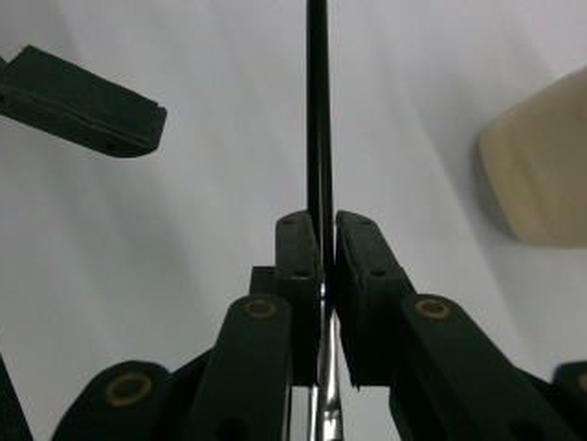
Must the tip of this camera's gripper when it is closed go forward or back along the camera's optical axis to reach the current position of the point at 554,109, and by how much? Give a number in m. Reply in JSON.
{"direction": "forward", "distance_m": 0.060}

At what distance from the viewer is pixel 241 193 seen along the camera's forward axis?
22.9 centimetres

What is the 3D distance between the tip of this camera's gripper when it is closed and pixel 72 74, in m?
0.09

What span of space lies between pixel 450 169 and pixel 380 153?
0.04 meters

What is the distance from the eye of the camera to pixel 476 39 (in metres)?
0.25

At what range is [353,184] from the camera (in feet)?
0.77

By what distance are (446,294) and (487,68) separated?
0.467ft

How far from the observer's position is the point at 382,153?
23.8 centimetres

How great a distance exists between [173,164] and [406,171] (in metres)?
0.14

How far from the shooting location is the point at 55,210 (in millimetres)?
220

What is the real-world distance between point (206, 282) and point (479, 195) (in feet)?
0.56

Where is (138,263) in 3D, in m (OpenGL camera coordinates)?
(-0.086, -0.024, -0.221)

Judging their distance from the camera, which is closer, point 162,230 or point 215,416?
point 215,416

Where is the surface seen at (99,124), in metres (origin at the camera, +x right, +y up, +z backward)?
(-0.054, 0.027, -0.110)

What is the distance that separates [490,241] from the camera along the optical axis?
0.786ft

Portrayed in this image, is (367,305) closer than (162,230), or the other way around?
(367,305)

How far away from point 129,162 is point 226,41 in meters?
0.09

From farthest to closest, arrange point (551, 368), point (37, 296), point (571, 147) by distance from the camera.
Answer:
1. point (551, 368)
2. point (37, 296)
3. point (571, 147)

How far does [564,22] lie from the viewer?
256 mm

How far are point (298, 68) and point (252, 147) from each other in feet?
0.18

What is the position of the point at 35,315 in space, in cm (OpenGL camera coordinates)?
(-14.1, -5.2, -21.5)

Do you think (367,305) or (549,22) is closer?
(367,305)

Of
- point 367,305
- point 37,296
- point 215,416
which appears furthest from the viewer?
point 37,296

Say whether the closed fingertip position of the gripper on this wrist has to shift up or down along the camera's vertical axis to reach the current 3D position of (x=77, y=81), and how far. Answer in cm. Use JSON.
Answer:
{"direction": "up", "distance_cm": 4.7}

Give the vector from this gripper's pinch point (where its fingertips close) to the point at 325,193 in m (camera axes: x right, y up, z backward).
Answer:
(0.000, 0.013, 0.019)

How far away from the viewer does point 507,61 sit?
25.0 cm

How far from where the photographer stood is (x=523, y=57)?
0.25 meters
